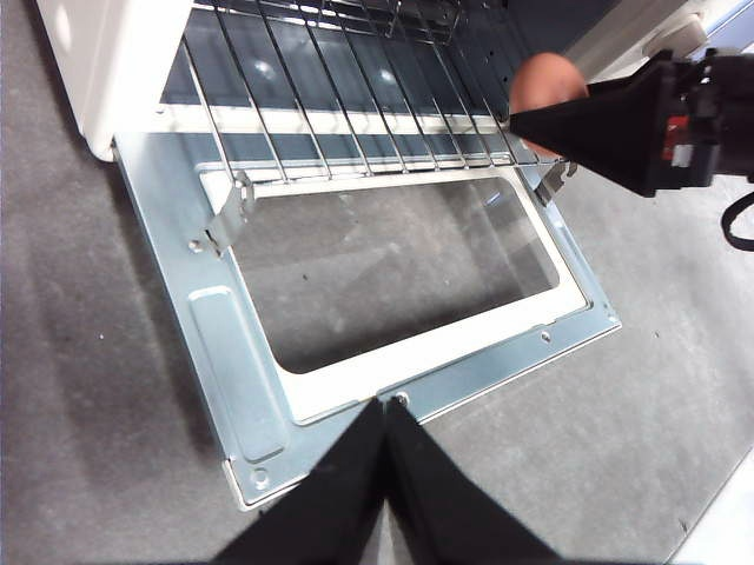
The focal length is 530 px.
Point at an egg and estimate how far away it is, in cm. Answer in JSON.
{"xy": [544, 84], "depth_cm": 31.8}
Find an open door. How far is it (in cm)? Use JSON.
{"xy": [237, 354], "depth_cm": 22.2}
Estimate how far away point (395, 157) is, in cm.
34.0
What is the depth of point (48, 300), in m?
0.23
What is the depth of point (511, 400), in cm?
35.0
